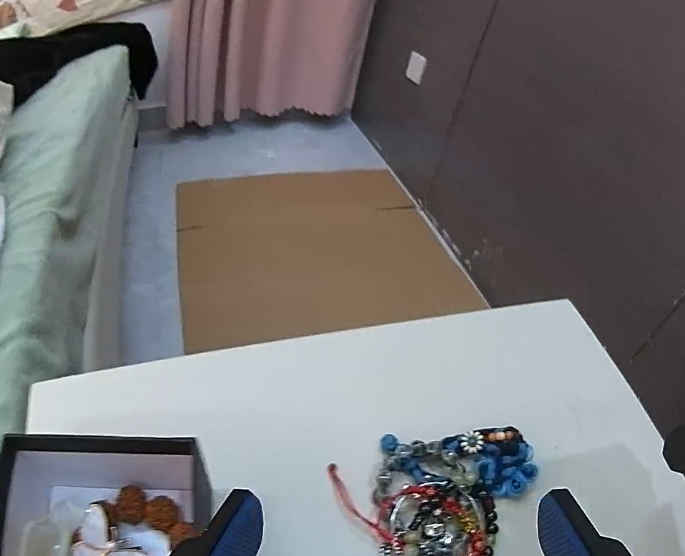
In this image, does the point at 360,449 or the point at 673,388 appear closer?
the point at 360,449

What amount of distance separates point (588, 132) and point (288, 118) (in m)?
1.22

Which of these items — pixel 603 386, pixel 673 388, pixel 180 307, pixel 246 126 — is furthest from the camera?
pixel 246 126

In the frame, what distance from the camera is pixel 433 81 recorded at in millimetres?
1145

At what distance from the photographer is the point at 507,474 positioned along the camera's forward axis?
0.22m

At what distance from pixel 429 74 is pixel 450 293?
2.127ft

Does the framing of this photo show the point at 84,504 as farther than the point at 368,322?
No

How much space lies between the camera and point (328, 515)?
0.21m

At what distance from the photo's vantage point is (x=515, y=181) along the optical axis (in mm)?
892

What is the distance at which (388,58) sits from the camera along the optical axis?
136.9 cm

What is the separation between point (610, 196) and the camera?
2.156 ft

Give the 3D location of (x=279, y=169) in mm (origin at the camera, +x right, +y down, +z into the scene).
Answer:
(-198, -344, 1349)

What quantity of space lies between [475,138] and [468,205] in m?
0.17

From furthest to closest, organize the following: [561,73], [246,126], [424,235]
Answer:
[246,126] > [424,235] > [561,73]

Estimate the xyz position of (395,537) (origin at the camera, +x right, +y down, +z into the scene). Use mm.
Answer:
(24, 128, 191)

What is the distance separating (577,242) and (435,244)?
0.46 m

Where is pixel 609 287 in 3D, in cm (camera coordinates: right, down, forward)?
(46.1, -0.3, 67.1)

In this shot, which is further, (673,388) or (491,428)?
(673,388)

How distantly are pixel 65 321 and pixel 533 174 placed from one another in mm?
845

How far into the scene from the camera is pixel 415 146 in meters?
1.28

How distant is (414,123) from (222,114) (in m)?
0.72

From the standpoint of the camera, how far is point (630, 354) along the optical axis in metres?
0.63

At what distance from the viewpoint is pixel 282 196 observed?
48.61 inches
